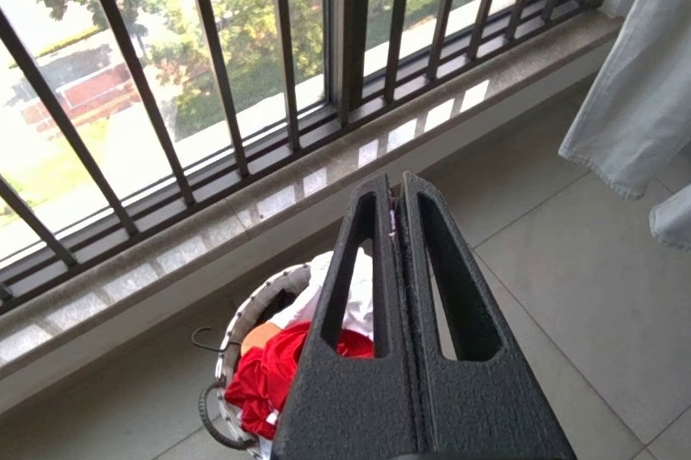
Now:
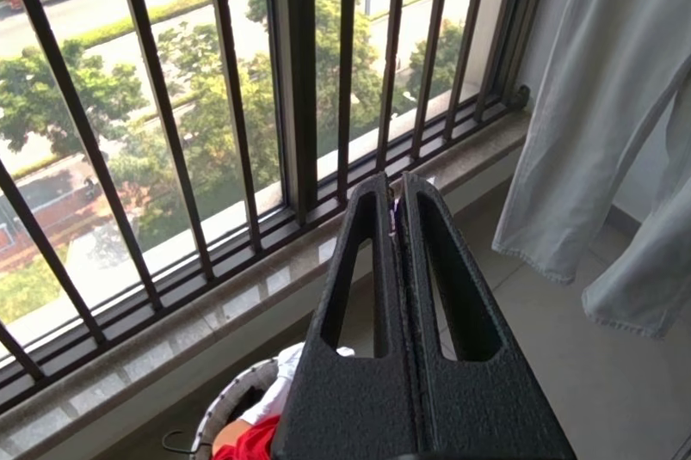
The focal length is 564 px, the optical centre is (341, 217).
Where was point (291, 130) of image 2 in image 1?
[339, 19]
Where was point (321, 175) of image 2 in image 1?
[368, 71]
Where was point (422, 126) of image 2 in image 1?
[483, 22]
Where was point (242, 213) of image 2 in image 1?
[280, 107]
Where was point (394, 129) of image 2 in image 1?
[453, 23]
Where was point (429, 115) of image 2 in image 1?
[493, 9]
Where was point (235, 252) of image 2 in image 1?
[271, 149]
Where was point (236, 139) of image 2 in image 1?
[278, 24]
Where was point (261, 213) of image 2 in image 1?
[300, 109]
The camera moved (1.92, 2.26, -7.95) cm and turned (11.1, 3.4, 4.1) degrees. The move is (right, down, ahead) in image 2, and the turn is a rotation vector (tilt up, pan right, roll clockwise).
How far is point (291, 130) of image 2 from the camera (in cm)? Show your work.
In image 1: (339, 19)
Lens distortion: small
Without the rotation = (339, 19) rotated by (-11.1, -3.4, -4.1) degrees = (297, 137)
Shift in y = 137 - 130 = 7 px, too small to triangulate
Estimated depth ≈ 123.4 cm
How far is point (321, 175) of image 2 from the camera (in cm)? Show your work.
In image 1: (368, 71)
Lens distortion: small
Without the rotation = (368, 71) rotated by (-11.1, -3.4, -4.1) degrees = (328, 183)
Shift in y = 183 - 175 = 8 px, too small to triangulate
Estimated depth ≈ 144.1 cm
